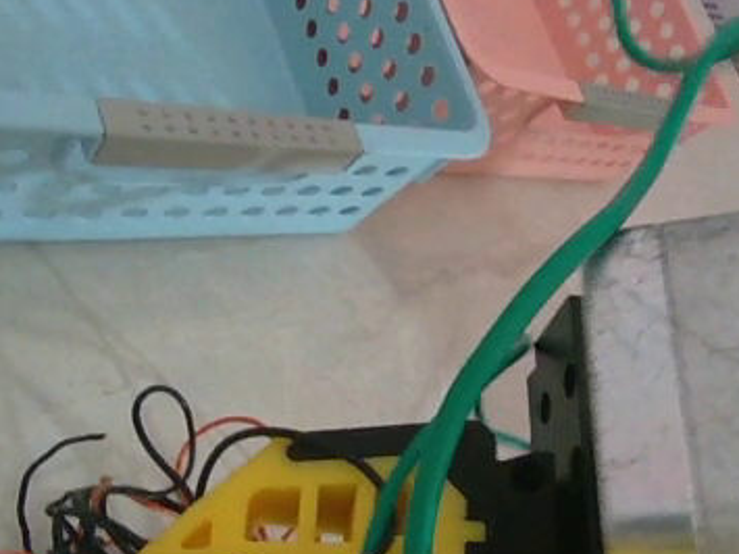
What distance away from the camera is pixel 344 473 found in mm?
146

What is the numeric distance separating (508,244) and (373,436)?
274mm

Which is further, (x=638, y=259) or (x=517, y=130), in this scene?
(x=517, y=130)

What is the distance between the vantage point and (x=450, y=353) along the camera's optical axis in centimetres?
35.1

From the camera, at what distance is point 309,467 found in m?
0.148

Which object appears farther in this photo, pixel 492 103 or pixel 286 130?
pixel 492 103

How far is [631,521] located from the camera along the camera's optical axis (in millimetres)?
78

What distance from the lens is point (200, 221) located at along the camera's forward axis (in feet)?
0.949

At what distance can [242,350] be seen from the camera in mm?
294

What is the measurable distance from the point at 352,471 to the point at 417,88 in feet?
0.660

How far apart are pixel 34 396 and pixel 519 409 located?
0.202 metres

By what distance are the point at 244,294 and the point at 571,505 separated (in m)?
0.191

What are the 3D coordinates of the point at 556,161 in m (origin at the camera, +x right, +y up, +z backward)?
(0.098, 0.060, -0.427)

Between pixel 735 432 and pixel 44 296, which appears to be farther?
pixel 44 296

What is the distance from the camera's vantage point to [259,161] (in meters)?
0.235

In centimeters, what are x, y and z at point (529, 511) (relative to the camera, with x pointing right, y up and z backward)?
(2.8, -4.0, -13.7)

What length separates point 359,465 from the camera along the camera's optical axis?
0.145m
